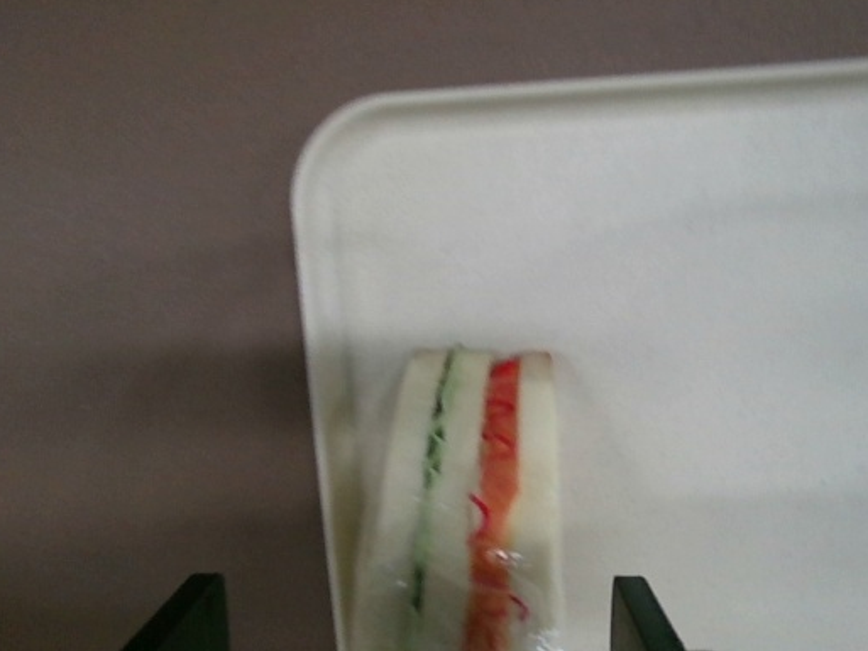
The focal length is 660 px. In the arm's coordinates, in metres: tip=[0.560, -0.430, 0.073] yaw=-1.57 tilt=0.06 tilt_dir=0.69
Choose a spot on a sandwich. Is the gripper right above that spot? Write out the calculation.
Sandwich: pixel (466, 553)
Where the gripper would land: (428, 569)
Error right in the picture ≈ 0.010 m
Error up in the picture ≈ 0.003 m
Picture right, in the arm's axes = (cos(yaw), sin(yaw)) = (cos(-1.57), sin(-1.57)) = (0.001, -1.000)
Picture up, in the arm's axes = (-sin(yaw), cos(yaw)) = (1.000, 0.001)
Move = error right × picture right + error up × picture up = 0.010 × (0.001, -1.000) + 0.003 × (1.000, 0.001) = (0.003, -0.010) m
Target = tip + move = (0.560, -0.430) + (0.003, -0.010) = (0.563, -0.440) m
Distance to move = √(0.003² + (-0.010)²) = 0.010 m
Lined up (within 0.02 m)? 0.010 < 0.02, so yes
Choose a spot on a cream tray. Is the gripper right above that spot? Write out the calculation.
Cream tray: pixel (740, 300)
Where the gripper would land: (428, 569)
Error right in the picture ≈ 0.101 m
Error up in the picture ≈ 0.070 m
Picture right, in the arm's axes = (cos(yaw), sin(yaw)) = (cos(-1.57), sin(-1.57)) = (0.001, -1.000)
Picture up, in the arm's axes = (-sin(yaw), cos(yaw)) = (1.000, 0.001)
Move = error right × picture right + error up × picture up = 0.101 × (0.001, -1.000) + 0.070 × (1.000, 0.001) = (0.070, -0.101) m
Target = tip + move = (0.560, -0.430) + (0.070, -0.101) = (0.630, -0.531) m
Distance to move = √(0.070² + (-0.101)²) = 0.123 m
Lined up (within 0.02 m)? 0.123 ≥ 0.02, so no
